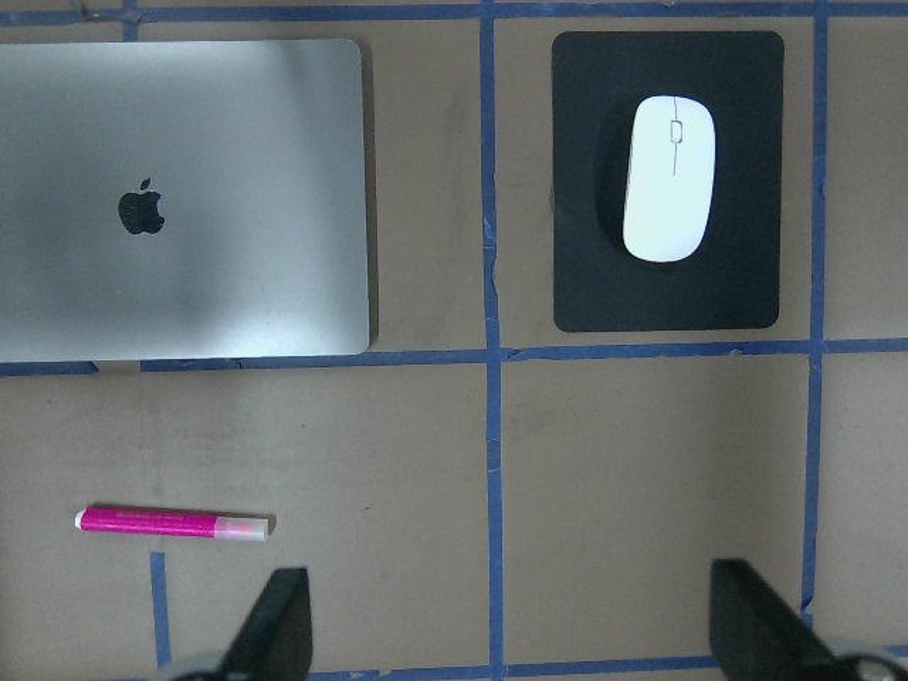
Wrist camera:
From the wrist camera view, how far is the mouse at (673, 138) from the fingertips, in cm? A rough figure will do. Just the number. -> 37
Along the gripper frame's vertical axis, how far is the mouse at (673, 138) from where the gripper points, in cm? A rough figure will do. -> up: 16
